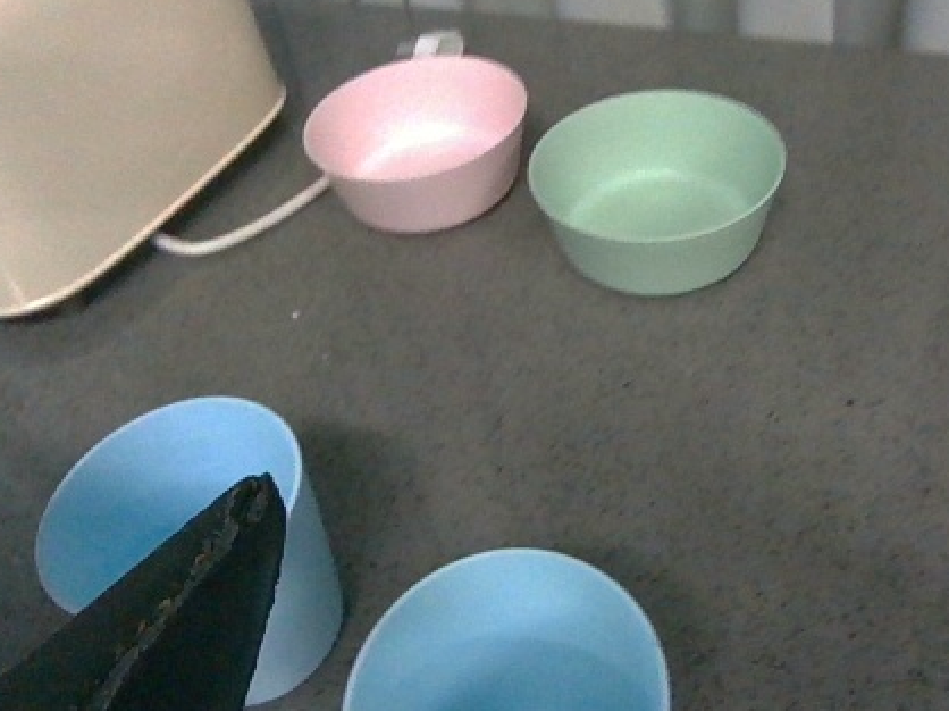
toward the blue cup near x=509, y=687, the camera-relative depth direction for the toaster near x=39, y=85: closer
Relative to the blue cup near x=509, y=687, the toaster near x=39, y=85 is on the left in the image.
The toaster near x=39, y=85 is the target; the vertical direction the blue cup near x=509, y=687 needs to travel in the image is up.
